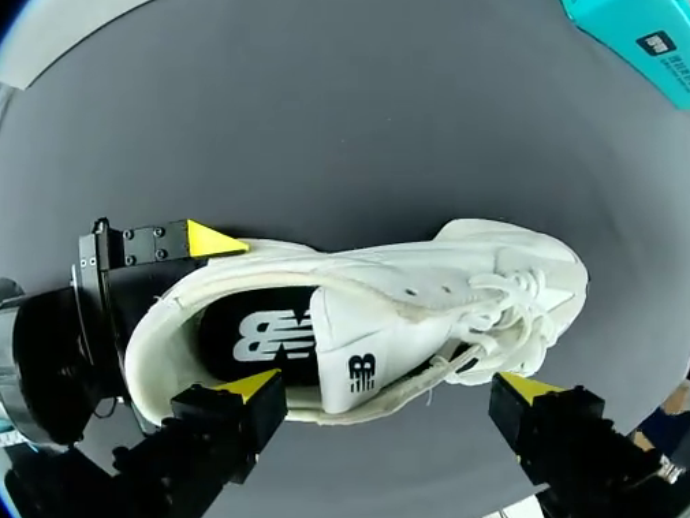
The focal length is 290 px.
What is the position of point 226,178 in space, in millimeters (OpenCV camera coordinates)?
(-85, -56, 185)

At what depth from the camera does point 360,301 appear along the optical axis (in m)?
0.104

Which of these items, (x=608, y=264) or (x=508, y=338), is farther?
(x=608, y=264)

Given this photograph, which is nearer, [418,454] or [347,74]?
[347,74]

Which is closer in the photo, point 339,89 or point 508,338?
point 508,338

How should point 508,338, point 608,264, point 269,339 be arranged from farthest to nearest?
1. point 608,264
2. point 269,339
3. point 508,338

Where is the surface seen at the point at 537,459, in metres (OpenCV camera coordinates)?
(0.053, 0.058, 0.053)

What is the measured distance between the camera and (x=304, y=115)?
7.21 inches

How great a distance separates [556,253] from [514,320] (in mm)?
66

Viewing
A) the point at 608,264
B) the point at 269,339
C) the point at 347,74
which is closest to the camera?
the point at 269,339

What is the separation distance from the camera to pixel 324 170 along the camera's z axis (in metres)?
0.189

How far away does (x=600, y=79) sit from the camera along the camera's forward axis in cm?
18.8

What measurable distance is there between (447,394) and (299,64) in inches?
11.45

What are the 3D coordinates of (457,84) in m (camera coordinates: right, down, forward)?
(0.083, -0.141, 0.185)

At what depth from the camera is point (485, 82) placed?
186mm

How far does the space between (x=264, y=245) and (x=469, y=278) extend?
12.7 centimetres

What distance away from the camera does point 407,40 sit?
0.584 ft

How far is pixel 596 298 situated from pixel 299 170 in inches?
12.49

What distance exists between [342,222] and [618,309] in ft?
1.114

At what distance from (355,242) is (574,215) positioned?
209mm

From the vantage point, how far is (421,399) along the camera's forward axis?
0.703ft

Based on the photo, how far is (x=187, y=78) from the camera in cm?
17.1

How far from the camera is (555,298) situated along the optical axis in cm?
14.3
